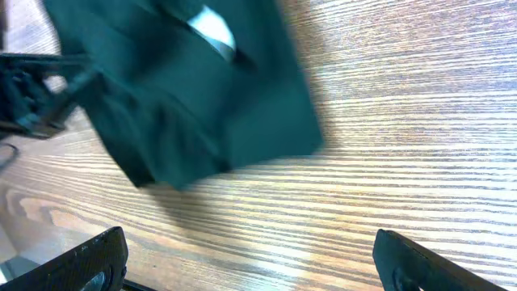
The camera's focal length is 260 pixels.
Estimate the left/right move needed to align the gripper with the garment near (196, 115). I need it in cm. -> Something like 6 centimeters left.
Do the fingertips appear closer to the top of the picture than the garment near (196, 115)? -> No.
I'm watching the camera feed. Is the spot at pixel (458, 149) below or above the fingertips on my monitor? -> The spot at pixel (458, 149) appears above the fingertips in the image.
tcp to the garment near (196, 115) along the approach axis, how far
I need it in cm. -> Something like 16 centimeters.
